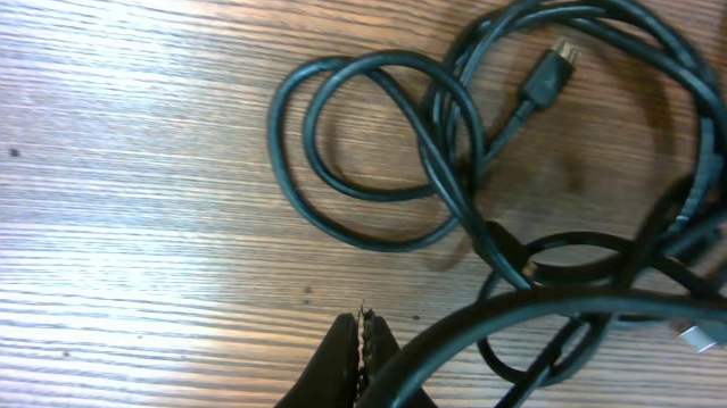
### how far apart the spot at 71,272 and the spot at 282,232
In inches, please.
roughly 3.8 in

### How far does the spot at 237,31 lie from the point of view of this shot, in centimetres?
roughly 14.1 cm

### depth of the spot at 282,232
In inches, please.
roughly 6.7 in

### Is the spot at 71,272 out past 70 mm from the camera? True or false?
true

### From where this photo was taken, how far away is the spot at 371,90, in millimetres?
roughly 154 mm

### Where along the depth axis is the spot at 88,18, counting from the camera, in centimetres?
roughly 13.4 cm

